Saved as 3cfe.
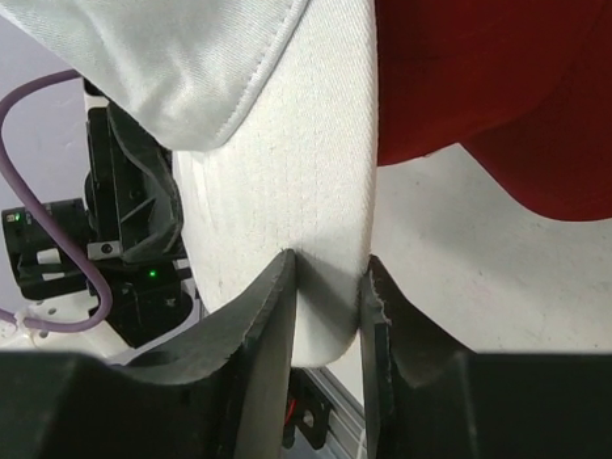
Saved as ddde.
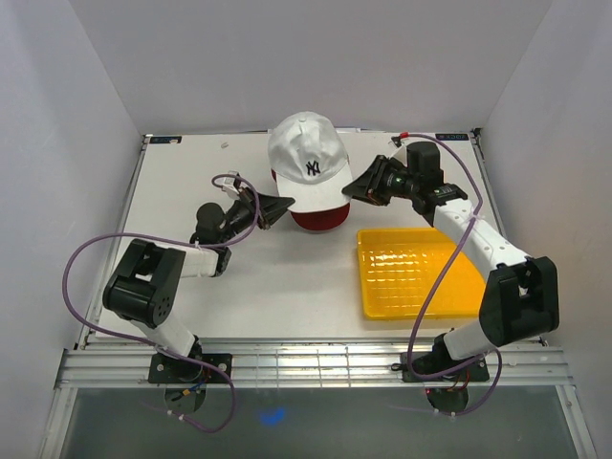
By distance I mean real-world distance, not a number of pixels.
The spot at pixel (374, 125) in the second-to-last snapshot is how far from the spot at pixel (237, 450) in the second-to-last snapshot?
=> about 79 millimeters
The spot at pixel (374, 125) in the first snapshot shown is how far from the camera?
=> about 123 millimeters
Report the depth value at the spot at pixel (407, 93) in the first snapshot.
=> about 149 millimeters
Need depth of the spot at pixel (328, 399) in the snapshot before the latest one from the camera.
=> about 590 millimeters
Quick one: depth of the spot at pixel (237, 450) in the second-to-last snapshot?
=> about 75 millimeters
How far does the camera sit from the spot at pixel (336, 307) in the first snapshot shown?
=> about 147 millimeters
